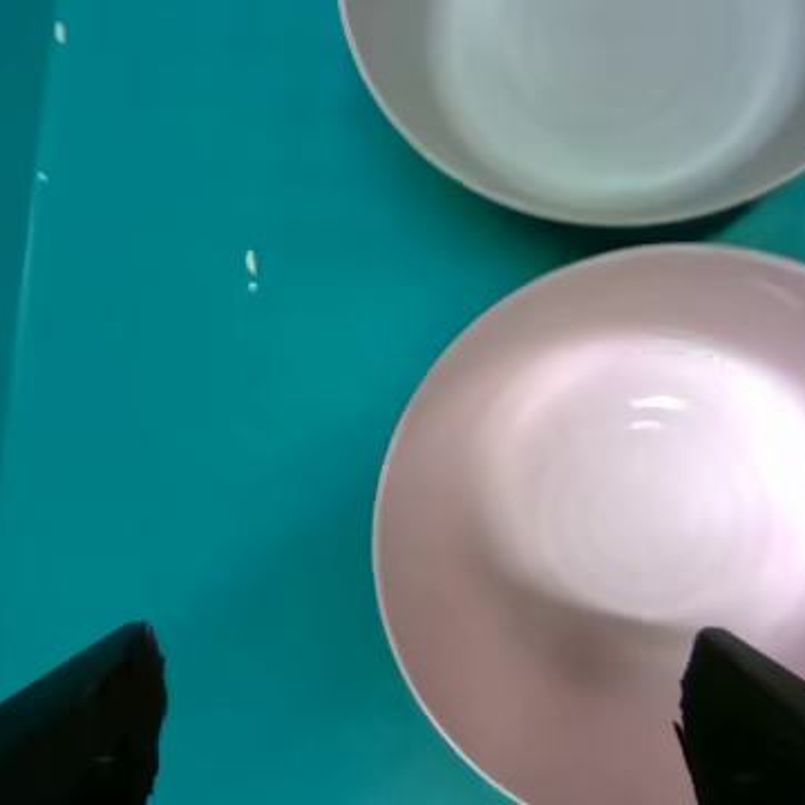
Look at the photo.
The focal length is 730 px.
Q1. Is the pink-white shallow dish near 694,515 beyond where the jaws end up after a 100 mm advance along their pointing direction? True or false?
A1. false

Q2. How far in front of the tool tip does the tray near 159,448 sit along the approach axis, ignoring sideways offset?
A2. 11.7 cm

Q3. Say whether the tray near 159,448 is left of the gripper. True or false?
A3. true

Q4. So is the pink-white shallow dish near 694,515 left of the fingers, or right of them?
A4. right

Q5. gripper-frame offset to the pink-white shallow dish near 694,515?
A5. right 6.6 cm; down 2.8 cm; forward 7.7 cm

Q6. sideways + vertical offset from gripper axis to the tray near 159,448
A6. left 7.8 cm; down 3.1 cm

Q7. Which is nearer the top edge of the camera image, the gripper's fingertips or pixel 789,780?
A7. the gripper's fingertips

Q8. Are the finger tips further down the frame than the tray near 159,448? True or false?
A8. true

